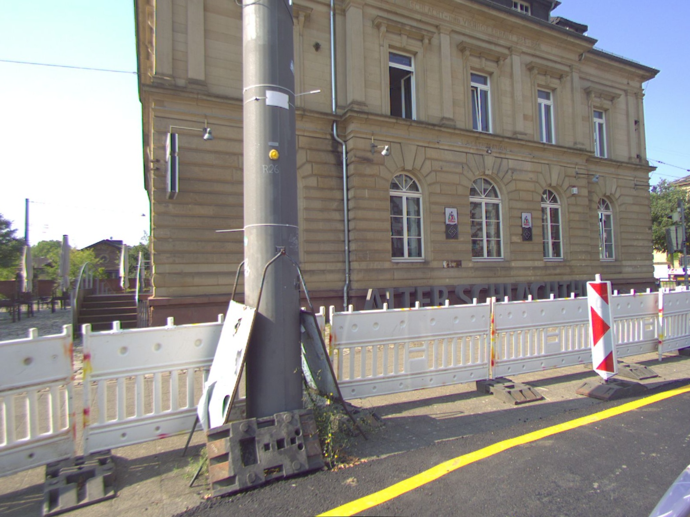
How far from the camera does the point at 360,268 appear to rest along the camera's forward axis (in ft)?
40.6

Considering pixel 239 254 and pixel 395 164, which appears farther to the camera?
pixel 395 164

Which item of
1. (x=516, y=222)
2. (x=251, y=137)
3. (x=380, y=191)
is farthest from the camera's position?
(x=516, y=222)

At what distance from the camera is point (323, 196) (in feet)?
41.0

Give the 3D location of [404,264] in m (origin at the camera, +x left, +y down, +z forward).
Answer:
(-1.81, 0.17, 12.96)

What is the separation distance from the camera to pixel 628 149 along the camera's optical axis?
19015 millimetres

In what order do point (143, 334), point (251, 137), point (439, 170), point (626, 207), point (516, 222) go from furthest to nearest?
1. point (626, 207)
2. point (516, 222)
3. point (439, 170)
4. point (143, 334)
5. point (251, 137)

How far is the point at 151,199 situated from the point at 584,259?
15.3m

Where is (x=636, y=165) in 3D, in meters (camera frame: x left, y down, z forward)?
(-13.08, -4.03, 18.77)

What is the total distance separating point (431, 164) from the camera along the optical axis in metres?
13.6

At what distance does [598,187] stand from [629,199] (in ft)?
7.19

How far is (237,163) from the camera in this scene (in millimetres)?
11502

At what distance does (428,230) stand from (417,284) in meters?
1.95

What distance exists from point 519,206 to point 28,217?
145 ft

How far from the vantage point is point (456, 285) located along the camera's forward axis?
44.6 ft

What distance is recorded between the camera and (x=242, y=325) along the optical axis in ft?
37.0

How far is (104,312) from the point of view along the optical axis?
1093cm

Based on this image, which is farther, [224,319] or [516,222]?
[516,222]

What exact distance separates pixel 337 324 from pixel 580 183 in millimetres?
11770

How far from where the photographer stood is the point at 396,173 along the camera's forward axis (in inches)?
524

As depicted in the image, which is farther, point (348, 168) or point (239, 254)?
point (348, 168)

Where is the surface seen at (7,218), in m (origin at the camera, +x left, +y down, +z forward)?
(30.03, -3.45, 39.12)

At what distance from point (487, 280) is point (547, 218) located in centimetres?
461
